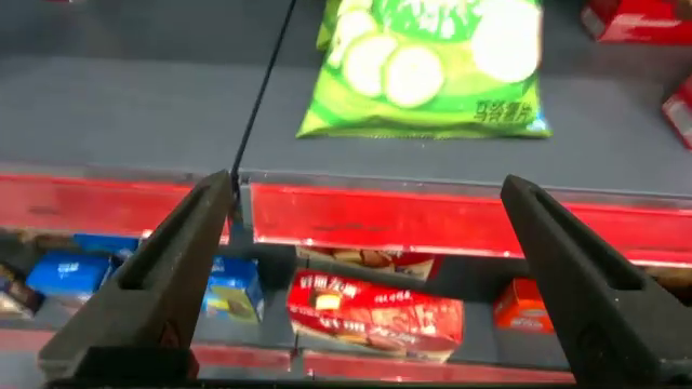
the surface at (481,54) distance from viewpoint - 7.9 inches
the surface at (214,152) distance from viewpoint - 9.0 inches
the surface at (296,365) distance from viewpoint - 21.1 inches
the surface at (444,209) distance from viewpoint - 8.4 inches
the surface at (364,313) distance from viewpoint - 18.0 inches
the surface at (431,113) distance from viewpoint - 8.4 inches
